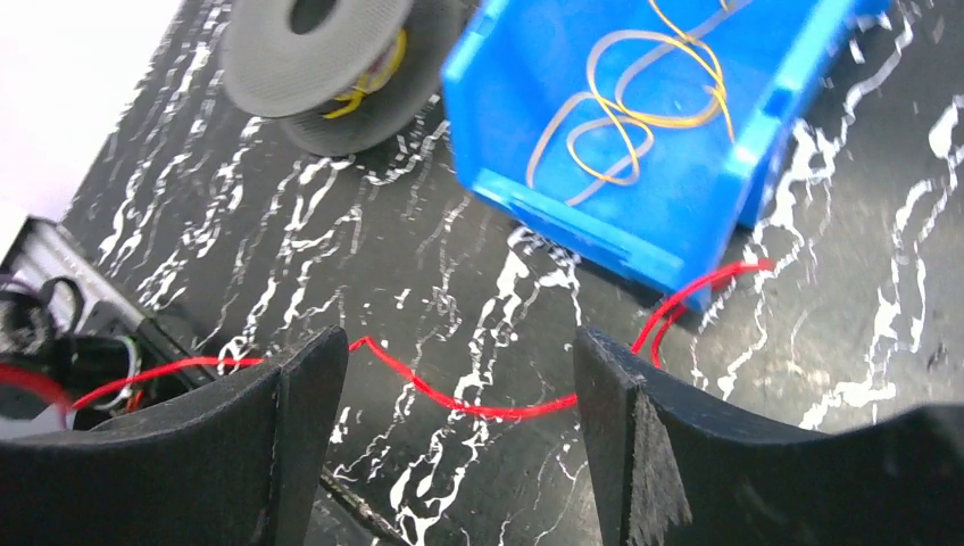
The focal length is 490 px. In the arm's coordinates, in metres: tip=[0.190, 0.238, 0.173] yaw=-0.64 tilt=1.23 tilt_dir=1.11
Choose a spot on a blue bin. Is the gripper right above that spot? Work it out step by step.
Blue bin: at (650, 228)
Spot straight below the gripper: (586, 386)
Error right in the image ≈ 0.046 m
Error up in the image ≈ 0.089 m
Image right, in the arm's axes = (cos(yaw), sin(yaw)) = (cos(-0.64), sin(-0.64)) = (0.802, -0.597)
Image up, in the arm's axes = (-sin(yaw), cos(yaw)) = (0.597, 0.802)
Move = error right × image right + error up × image up = 0.046 × (0.802, -0.597) + 0.089 × (0.597, 0.802) = (0.090, 0.044) m
New position = tip + move = (0.190, 0.238) + (0.090, 0.044) = (0.280, 0.282) m
Distance to move = √(0.090² + 0.044²) = 0.100 m
Lined up (within 0.02 m)? 0.100 ≥ 0.02, so no
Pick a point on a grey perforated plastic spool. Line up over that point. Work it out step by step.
Grey perforated plastic spool: at (289, 68)
Spot straight below the gripper: (586, 386)
Error right in the image ≈ -0.192 m
Error up in the image ≈ 0.239 m
Image right, in the arm's axes = (cos(yaw), sin(yaw)) = (cos(-0.64), sin(-0.64)) = (0.802, -0.597)
Image up, in the arm's axes = (-sin(yaw), cos(yaw)) = (0.597, 0.802)
Move = error right × image right + error up × image up = -0.192 × (0.802, -0.597) + 0.239 × (0.597, 0.802) = (-0.011, 0.306) m
New position = tip + move = (0.190, 0.238) + (-0.011, 0.306) = (0.179, 0.544) m
Distance to move = √((-0.011)² + 0.306²) = 0.306 m
Lined up before moving (within 0.02 m)? 0.306 ≥ 0.02, so no
